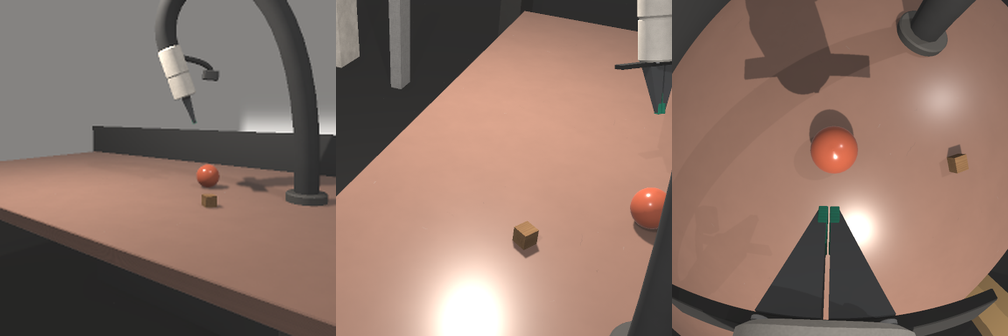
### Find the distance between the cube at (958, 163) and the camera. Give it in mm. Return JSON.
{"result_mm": 251}

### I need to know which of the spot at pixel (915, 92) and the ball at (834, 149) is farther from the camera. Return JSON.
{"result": "spot at pixel (915, 92)"}

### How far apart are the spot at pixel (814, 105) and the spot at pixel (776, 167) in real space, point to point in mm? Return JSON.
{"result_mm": 108}

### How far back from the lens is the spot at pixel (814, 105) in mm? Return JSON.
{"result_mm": 268}

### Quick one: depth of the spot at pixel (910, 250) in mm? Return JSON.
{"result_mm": 291}

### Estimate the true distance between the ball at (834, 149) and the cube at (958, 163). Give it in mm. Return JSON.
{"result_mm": 191}

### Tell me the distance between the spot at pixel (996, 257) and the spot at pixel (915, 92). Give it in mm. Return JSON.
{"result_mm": 404}

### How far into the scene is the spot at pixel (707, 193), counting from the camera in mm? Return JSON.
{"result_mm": 282}

